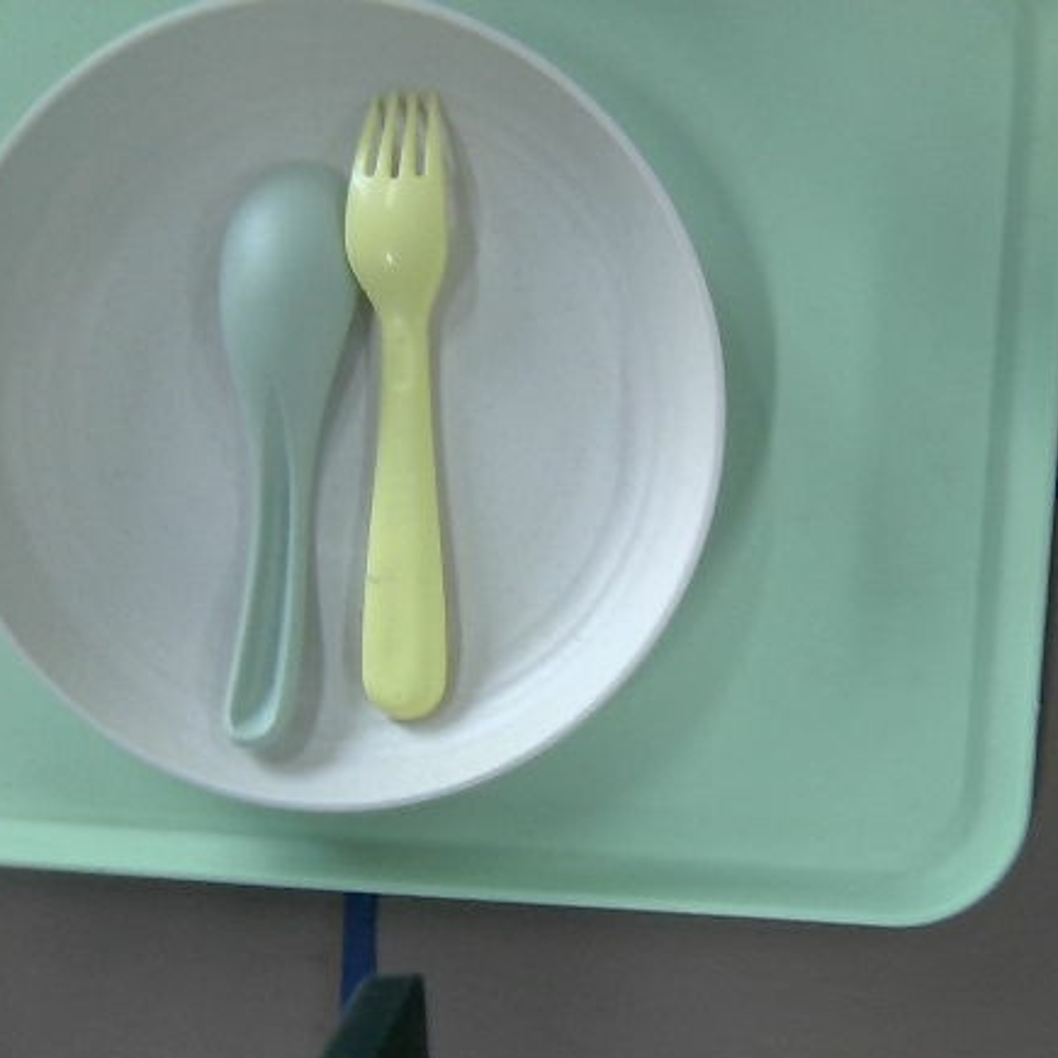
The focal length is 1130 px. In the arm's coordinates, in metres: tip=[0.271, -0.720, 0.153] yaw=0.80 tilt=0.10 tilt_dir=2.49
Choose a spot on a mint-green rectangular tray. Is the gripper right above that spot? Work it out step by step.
Mint-green rectangular tray: at (815, 755)
Spot straight below the gripper: (735, 797)
Error right in the picture ≈ 0.021 m
Error up in the picture ≈ 0.011 m
Picture right, in the arm's axes = (cos(yaw), sin(yaw)) = (cos(0.80), sin(0.80)) = (0.697, 0.717)
Picture up, in the arm's axes = (-sin(yaw), cos(yaw)) = (-0.717, 0.697)
Move = error right · picture right + error up · picture up = 0.021 · (0.697, 0.717) + 0.011 · (-0.717, 0.697) = (0.007, 0.023) m
New position = tip + move = (0.271, -0.720) + (0.007, 0.023) = (0.278, -0.697) m
Distance to move = √(0.007² + 0.023²) = 0.024 m
Lined up (within 0.02 m)? 0.024 ≥ 0.02, so no
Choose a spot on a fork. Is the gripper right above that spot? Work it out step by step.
Fork: at (395, 212)
Spot straight below the gripper: (735, 797)
Error right in the picture ≈ -0.081 m
Error up in the picture ≈ 0.151 m
Picture right, in the arm's axes = (cos(yaw), sin(yaw)) = (cos(0.80), sin(0.80)) = (0.697, 0.717)
Picture up, in the arm's axes = (-sin(yaw), cos(yaw)) = (-0.717, 0.697)
Move = error right · picture right + error up · picture up = -0.081 · (0.697, 0.717) + 0.151 · (-0.717, 0.697) = (-0.165, 0.047) m
New position = tip + move = (0.271, -0.720) + (-0.165, 0.047) = (0.106, -0.673) m
Distance to move = √((-0.165)² + 0.047²) = 0.172 m
Lined up (within 0.02 m)? 0.172 ≥ 0.02, so no
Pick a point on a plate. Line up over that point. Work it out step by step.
Plate: at (86, 448)
Spot straight below the gripper: (735, 797)
Error right in the picture ≈ -0.168 m
Error up in the picture ≈ 0.098 m
Picture right, in the arm's axes = (cos(yaw), sin(yaw)) = (cos(0.80), sin(0.80)) = (0.697, 0.717)
Picture up, in the arm's axes = (-sin(yaw), cos(yaw)) = (-0.717, 0.697)
Move = error right · picture right + error up · picture up = -0.168 · (0.697, 0.717) + 0.098 · (-0.717, 0.697) = (-0.187, -0.052) m
New position = tip + move = (0.271, -0.720) + (-0.187, -0.052) = (0.084, -0.772) m
Distance to move = √((-0.187)² + (-0.052)²) = 0.194 m
Lined up before the move (within 0.02 m)? 0.194 ≥ 0.02, so no
